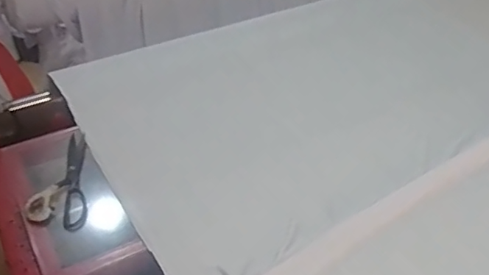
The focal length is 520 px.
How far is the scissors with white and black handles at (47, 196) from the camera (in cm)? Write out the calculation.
Edges: (83, 134), (27, 218)
Actual span ≈ 18.5 cm
Span in pixels = sqrt((83 - 27)^2 + (218 - 134)^2) = 101 px
Distance from the camera = focal length * actual span / span in pixels = 520 * 18.5 / 101 = 95.2 cm
